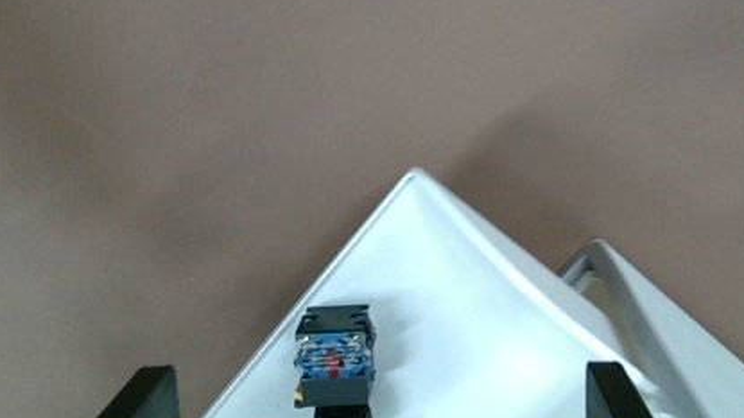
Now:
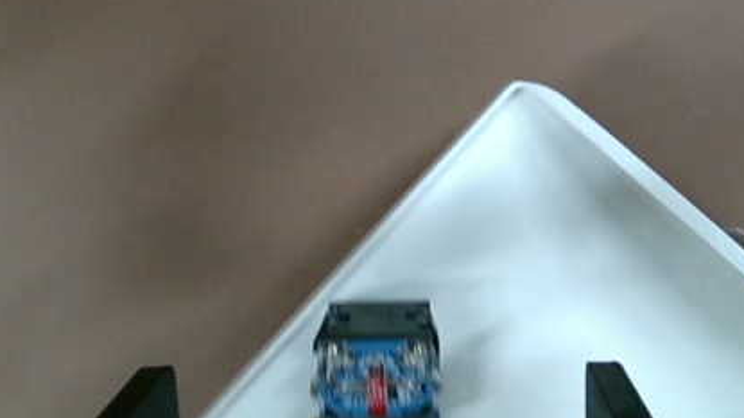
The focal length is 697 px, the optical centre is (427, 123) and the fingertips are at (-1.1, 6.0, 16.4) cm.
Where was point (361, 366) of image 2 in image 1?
[322, 348]
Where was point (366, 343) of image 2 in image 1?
[325, 334]
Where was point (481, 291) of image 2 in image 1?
[401, 297]
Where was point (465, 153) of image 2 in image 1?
[381, 217]
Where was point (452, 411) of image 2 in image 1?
[387, 372]
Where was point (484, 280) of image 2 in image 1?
[403, 291]
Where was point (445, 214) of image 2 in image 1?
[374, 252]
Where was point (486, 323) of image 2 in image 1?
[406, 317]
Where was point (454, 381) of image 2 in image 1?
[386, 354]
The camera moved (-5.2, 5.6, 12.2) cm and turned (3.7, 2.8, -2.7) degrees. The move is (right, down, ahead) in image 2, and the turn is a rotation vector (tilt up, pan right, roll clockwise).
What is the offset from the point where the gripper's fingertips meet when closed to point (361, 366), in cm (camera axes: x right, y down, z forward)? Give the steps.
Match in image 1: (322, 348)
Lens distortion: small
Corrected for the turn = (322, 348) rotated by (-3.7, -2.8, 2.7) degrees = (272, 395)
Disparity in x = 272 - 361 = -89 px
Pixels from centre = 272 - 427 = -155 px
Depth = (focal length · move right - pixels from centre · move ahead) / disparity = (697 · (-5.2) - (-155) · 12.2) / (-89) = (-3624.4 - (-1891)) / (-89) = -1733.4 / (-89) = 19.5 cm
Right of the camera = (x - centre x) · depth / focal length = (361 - 427) · 19.5 / 697 = -1.8 cm
Down from the camera = (y - centre y) · depth / focal length = (366 - 123) · 19.5 / 697 = 6.8 cm
Offset = (right, down, depth) - fingertips = (-1.8, 6.8, 19.5) - (-1.1, 6.0, 16.4) = (-0.7, 0.8, 3.1) cm
If I closed now, would that point be between the fingertips? no
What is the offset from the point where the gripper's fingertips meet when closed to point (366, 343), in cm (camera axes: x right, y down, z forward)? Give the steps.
Match in image 1: (325, 334)
Lens distortion: small
Corrected for the turn = (325, 334) rotated by (-3.7, -2.8, 2.7) degrees = (276, 380)
Disparity in x = 276 - 366 = -90 px
Pixels from centre = 276 - 427 = -151 px
Depth = (focal length · move right - pixels from centre · move ahead) / disparity = (697 · (-5.2) - (-151) · 12.2) / (-90) = (-3624.4 - (-1842.2)) / (-90) = -1782.2 / (-90) = 19.8 cm
Right of the camera = (x - centre x) · depth / focal length = (366 - 427) · 19.8 / 697 = -1.7 cm
Down from the camera = (y - centre y) · depth / focal length = (343 - 123) · 19.8 / 697 = 6.2 cm
Offset = (right, down, depth) - fingertips = (-1.7, 6.2, 19.8) - (-1.1, 6.0, 16.4) = (-0.6, 0.2, 3.4) cm
If I closed now, would that point be between the fingertips? no
